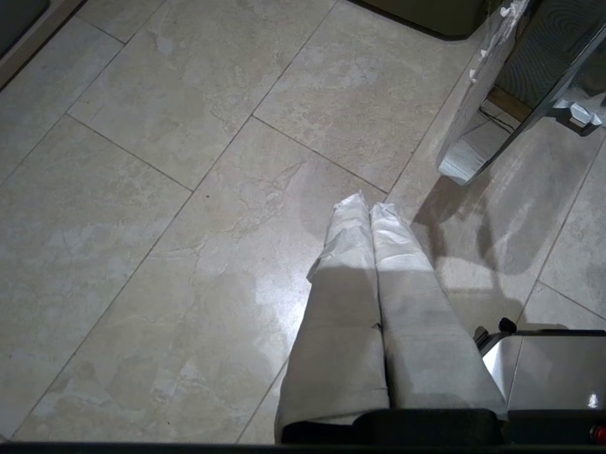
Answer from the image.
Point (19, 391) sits 74.4 cm from the camera.
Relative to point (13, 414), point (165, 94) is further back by 16.3 cm.
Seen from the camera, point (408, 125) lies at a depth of 85.6 cm.
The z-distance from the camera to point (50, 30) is 93.1 cm.
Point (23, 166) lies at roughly 85.8 cm from the camera.
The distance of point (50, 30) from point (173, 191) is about 47.1 cm.
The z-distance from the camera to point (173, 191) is 83.7 cm.
